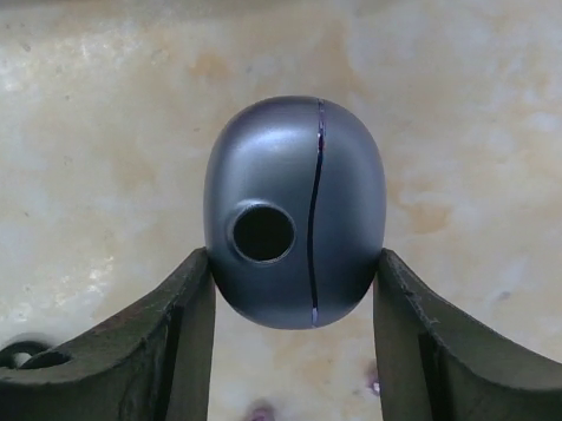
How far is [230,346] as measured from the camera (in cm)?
22.2

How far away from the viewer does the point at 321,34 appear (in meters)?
0.194

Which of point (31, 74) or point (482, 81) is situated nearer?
point (31, 74)

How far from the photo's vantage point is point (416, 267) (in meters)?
0.227

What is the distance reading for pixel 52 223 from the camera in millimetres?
197

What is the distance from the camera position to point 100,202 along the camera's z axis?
198 millimetres

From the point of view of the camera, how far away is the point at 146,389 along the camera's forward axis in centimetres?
7.3

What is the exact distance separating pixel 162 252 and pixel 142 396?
0.458 ft

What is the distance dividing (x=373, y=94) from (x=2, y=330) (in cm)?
17.2

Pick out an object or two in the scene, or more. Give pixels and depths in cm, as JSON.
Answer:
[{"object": "case", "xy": [295, 201], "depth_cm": 12.0}]

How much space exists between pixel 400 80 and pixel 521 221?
0.089m

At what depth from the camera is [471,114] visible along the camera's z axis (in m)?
0.212

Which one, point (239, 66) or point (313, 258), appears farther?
point (239, 66)

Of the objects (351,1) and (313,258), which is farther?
(351,1)

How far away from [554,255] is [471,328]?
0.580 ft

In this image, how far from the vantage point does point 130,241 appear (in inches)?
8.02

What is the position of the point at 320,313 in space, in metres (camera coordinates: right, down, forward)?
(0.010, 0.026, 0.130)

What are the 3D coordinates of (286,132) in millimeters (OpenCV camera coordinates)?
(1, -18, 119)
